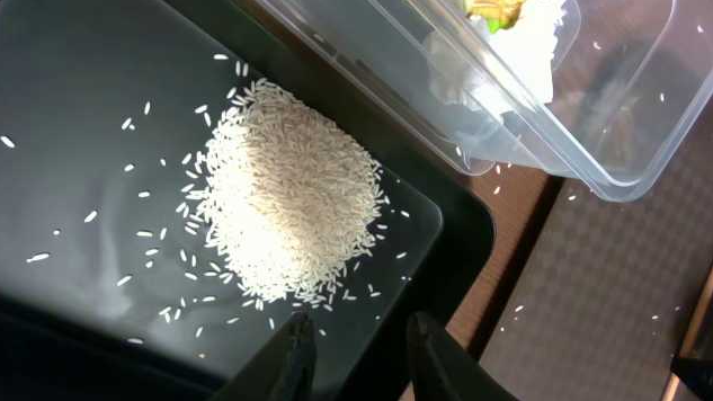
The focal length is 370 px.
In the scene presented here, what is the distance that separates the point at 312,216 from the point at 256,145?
0.050 meters

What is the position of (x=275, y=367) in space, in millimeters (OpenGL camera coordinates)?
(-14, -30, -64)

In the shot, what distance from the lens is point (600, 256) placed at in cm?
29.8

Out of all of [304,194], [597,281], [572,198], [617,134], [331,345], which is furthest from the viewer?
[597,281]

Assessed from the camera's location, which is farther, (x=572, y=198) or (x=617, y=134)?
(x=572, y=198)

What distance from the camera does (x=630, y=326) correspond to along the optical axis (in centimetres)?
32.5

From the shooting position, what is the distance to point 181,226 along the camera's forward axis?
19.0 centimetres

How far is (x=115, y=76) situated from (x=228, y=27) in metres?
0.057

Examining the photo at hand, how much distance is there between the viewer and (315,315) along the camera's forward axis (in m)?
0.224

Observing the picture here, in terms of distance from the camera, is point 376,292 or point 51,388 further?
point 376,292

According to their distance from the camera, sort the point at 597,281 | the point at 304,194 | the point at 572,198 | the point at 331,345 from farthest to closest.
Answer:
the point at 597,281
the point at 572,198
the point at 331,345
the point at 304,194

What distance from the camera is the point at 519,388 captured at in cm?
29.1

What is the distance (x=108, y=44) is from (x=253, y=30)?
6.6 cm

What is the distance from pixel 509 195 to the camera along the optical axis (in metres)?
0.261

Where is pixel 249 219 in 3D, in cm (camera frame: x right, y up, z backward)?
(-5.9, -1.0, -20.1)

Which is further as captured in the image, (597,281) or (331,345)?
(597,281)

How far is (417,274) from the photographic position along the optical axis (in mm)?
241

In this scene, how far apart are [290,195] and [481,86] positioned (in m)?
0.115

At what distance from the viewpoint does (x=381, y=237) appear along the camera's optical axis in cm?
22.9

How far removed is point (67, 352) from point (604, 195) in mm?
260

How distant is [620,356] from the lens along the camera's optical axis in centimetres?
32.7

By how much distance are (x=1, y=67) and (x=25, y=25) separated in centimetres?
2.1

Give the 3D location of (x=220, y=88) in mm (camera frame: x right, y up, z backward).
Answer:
(-70, 57, -186)
